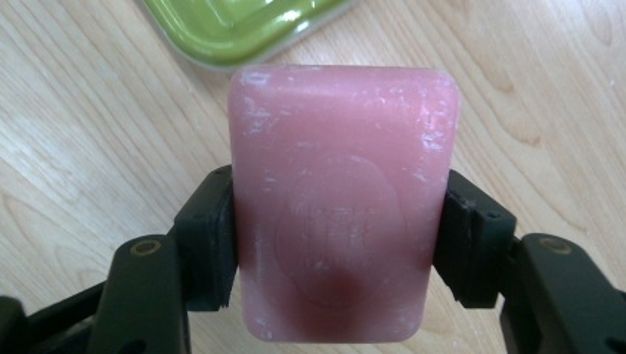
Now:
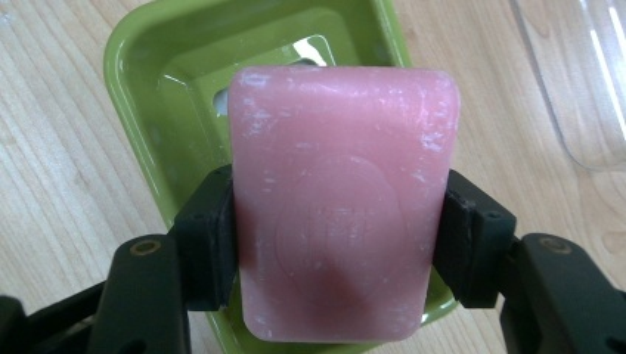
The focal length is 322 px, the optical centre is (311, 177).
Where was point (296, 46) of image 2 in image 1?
out of view
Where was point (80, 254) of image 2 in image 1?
[21, 17]
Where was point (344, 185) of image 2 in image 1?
moved
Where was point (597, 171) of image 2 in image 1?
out of view
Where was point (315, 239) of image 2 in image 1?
moved
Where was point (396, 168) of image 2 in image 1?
moved
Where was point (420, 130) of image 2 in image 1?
moved
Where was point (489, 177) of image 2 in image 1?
out of view
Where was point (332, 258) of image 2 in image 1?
moved
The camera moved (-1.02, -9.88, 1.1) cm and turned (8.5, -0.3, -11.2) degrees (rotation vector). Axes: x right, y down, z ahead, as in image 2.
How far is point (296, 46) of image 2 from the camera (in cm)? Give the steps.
Same point in image 1: out of view, so can't triangulate
Depth by eye ≈ 12.1 cm
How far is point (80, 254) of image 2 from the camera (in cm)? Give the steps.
Same point in image 1: (21, 17)
Lens distortion: small
With the camera's turn undone = (21, 17) rotated by (-8.5, 0.3, 11.2) degrees = (73, 25)
Shift in y = 25 − 254 = -229 px
Pixels from centre = 25 − 177 = -152 px
Depth = (focal length × move down − pixels from centre × move ahead) / shift = (322 × (-9.88) − (-152) × 1.1) / (-229) = (-3181.36 − (-167.2)) / (-229) = -3014.16 / (-229) = 13.2 cm
